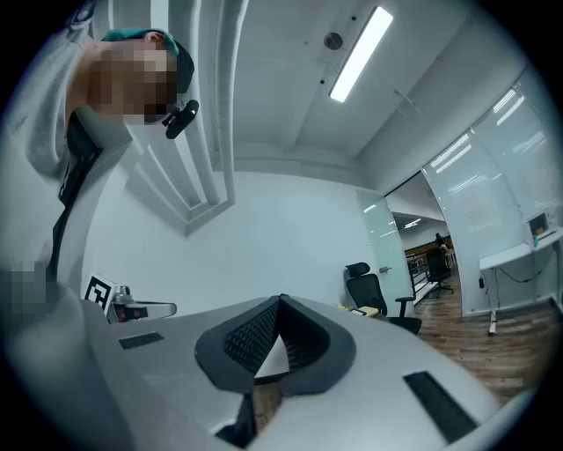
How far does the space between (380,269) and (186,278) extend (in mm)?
2388

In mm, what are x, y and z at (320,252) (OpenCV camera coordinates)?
(458, 296, 1563)

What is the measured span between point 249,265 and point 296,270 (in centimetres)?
50.1

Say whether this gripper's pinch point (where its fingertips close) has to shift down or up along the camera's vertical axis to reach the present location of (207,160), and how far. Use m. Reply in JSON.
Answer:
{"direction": "up", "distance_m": 0.569}

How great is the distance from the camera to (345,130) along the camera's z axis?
203.3cm

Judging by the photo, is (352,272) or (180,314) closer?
(180,314)

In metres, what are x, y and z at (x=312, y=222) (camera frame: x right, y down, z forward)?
(0.385, -0.069, 1.685)

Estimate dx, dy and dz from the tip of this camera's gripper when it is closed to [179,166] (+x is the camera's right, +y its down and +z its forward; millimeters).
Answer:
(-846, -562, 775)

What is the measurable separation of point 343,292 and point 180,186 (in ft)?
6.981

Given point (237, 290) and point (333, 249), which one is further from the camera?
point (333, 249)

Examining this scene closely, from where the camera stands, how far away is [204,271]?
3.845 feet

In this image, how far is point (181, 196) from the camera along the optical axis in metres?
1.134

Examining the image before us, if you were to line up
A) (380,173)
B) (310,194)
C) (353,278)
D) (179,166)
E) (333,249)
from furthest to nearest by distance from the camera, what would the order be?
(380,173)
(310,194)
(333,249)
(353,278)
(179,166)

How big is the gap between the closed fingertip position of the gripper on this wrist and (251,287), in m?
1.289

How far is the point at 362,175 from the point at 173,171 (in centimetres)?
337.5

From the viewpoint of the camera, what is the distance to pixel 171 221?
3.391 feet

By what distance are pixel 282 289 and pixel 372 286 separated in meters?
1.074

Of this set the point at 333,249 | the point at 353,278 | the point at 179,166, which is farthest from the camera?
the point at 333,249

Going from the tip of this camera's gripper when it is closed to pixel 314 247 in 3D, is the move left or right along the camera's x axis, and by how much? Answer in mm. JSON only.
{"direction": "right", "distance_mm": 388}

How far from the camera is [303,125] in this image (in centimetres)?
194.2

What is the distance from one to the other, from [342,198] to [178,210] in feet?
7.185

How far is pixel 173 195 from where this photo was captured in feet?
3.309

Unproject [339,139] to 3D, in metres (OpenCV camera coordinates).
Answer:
(1.103, -1.724, 2.224)

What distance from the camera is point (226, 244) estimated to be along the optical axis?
1325mm

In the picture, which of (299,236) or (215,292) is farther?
(299,236)

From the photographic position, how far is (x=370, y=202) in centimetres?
210.4

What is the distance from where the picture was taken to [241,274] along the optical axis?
125.9 centimetres
